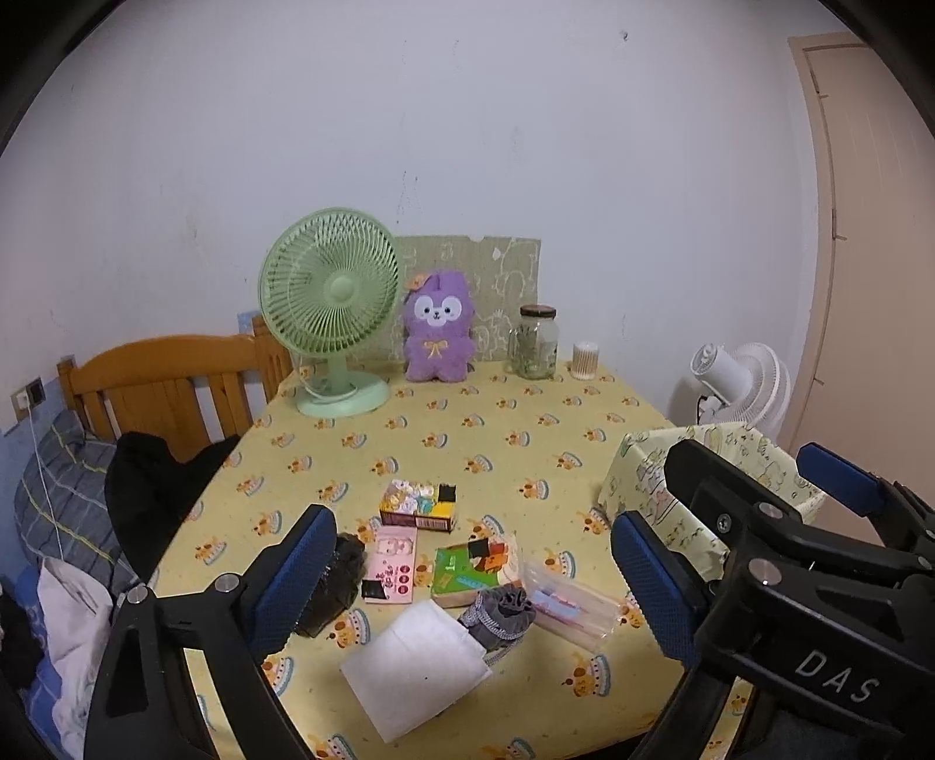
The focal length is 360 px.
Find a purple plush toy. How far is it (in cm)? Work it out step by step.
Pixel: (439, 333)
Edge pixels: (406, 328), (471, 325)
Apparent size = √((471 - 406)² + (328 - 325)²) = 65 px
Physical size ≈ 12.8 cm
Depth = focal length × physical size / apparent size = 360 × 12.8 / 65 = 70.9 cm
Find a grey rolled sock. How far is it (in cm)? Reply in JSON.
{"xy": [500, 611], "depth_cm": 20.5}
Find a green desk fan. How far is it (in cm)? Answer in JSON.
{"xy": [328, 304], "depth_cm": 44.2}
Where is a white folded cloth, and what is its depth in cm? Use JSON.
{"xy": [418, 667], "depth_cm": 18.1}
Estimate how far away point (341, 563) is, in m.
0.25
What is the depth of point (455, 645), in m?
0.19
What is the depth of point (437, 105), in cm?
54.8
